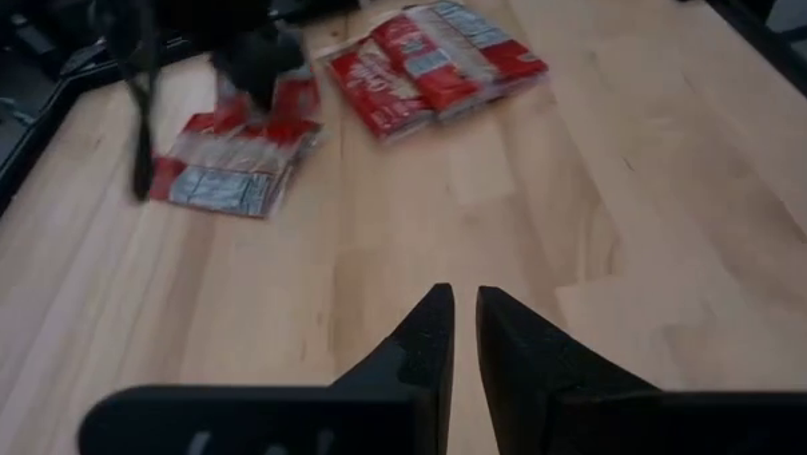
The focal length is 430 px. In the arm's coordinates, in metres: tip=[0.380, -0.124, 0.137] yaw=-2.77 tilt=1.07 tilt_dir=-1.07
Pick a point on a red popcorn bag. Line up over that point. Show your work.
Red popcorn bag: at (388, 101)
Spot straight below the gripper: (520, 451)
Gap right in the image ≈ -0.073 m
Gap up in the image ≈ 0.276 m
Image right, in the arm's axes = (cos(yaw), sin(yaw)) = (cos(-2.77), sin(-2.77)) = (-0.932, -0.363)
Image up, in the arm's axes = (-sin(yaw), cos(yaw)) = (0.363, -0.932)
Move = gap right × image right + gap up × image up = -0.073 × (-0.932, -0.363) + 0.276 × (0.363, -0.932) = (0.168, -0.231) m
Target = tip + move = (0.380, -0.124) + (0.168, -0.231) = (0.548, -0.355) m
Distance to move = √(0.168² + (-0.231)²) = 0.286 m
Already lined up (within 0.02 m)? 0.286 ≥ 0.02, so no
